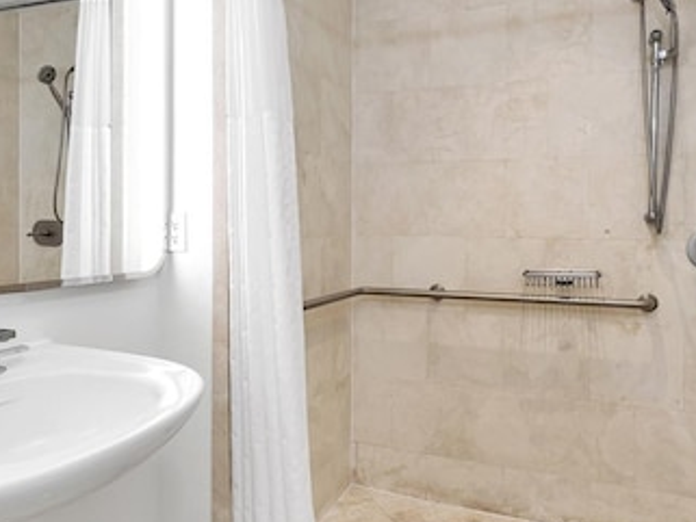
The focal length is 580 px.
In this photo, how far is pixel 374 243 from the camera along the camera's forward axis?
2433 mm

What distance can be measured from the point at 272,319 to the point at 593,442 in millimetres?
1353

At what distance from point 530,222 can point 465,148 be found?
0.38 meters

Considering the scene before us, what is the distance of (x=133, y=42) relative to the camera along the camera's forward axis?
1.54 meters

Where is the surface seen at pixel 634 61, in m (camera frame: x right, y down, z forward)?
(1.01, -0.71, 2.02)

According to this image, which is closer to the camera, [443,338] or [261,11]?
[261,11]

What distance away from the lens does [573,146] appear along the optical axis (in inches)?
83.2

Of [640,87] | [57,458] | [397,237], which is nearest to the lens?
[57,458]

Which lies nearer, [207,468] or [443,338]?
[207,468]

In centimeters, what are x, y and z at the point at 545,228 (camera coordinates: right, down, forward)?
(73, -13, 217)

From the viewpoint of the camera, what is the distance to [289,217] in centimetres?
159

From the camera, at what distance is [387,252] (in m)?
2.41

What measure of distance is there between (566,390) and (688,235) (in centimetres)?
70

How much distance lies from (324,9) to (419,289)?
3.78ft

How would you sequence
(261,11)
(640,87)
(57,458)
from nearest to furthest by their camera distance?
1. (57,458)
2. (261,11)
3. (640,87)

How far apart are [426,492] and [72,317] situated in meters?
1.60

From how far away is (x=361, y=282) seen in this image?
246cm

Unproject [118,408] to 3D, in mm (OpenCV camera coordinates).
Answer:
(-485, 306, 1248)

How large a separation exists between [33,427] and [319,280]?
109 centimetres

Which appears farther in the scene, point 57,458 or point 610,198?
point 610,198

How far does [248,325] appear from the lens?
5.18 feet

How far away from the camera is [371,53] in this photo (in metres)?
2.37

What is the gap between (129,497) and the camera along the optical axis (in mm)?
1666
